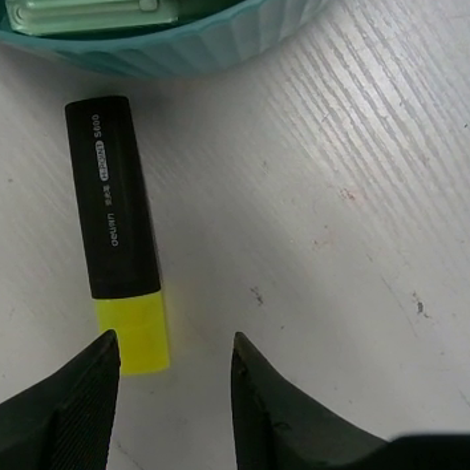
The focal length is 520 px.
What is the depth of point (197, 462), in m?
0.233
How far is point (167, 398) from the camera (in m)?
0.226
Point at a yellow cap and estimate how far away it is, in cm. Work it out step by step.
Pixel: (138, 329)
Edge pixels: (128, 297), (138, 373)
Apparent span = √((138 - 128)² + (373 - 297)²) = 77 px
Real span ≈ 3.1 cm
Distance from the camera = focal length · real span / apparent span = 520 · 3.1 / 77 = 20.9 cm
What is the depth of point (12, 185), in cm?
20.8
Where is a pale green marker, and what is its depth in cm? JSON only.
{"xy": [89, 7], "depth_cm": 13.8}
